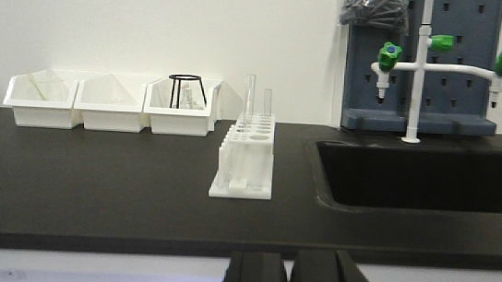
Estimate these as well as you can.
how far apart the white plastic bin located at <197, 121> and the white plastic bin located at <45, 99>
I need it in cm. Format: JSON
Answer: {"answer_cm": 39.9}
